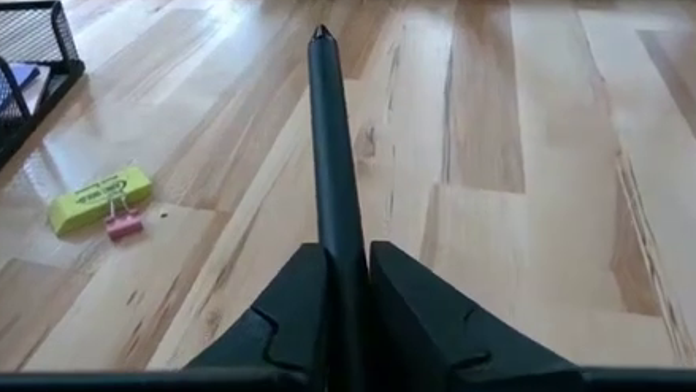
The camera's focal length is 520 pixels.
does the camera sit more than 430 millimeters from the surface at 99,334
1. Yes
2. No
2.
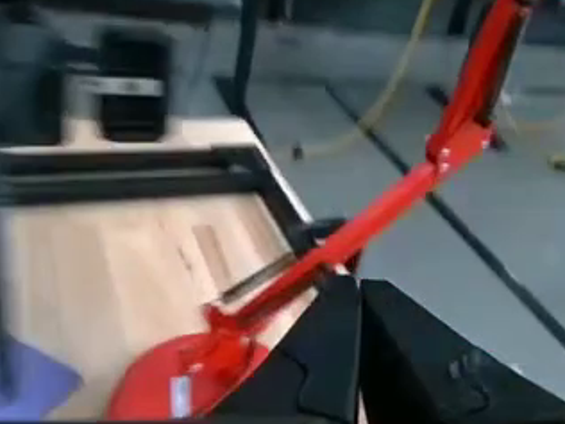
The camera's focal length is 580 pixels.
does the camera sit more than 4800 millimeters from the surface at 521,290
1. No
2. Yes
1.
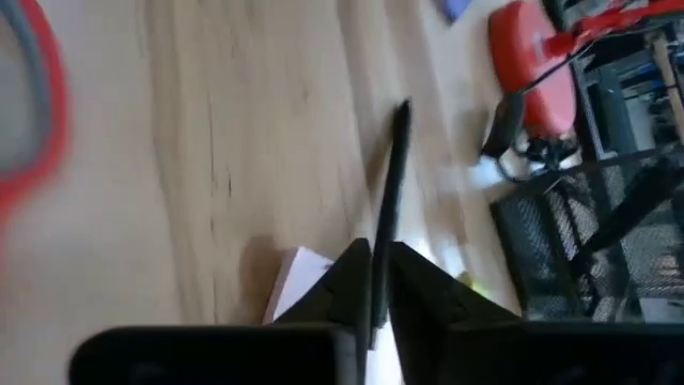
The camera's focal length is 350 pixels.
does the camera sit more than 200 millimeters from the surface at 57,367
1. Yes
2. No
2.
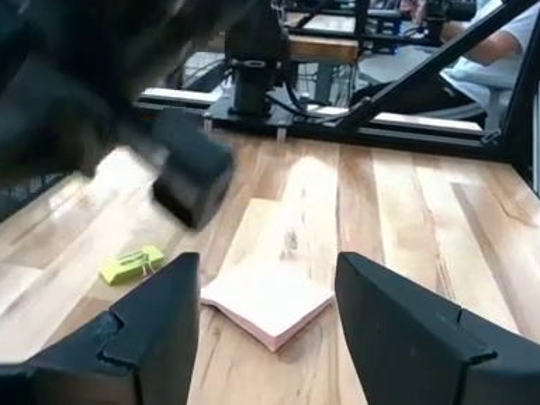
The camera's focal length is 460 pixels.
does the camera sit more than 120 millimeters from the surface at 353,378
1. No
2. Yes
2.
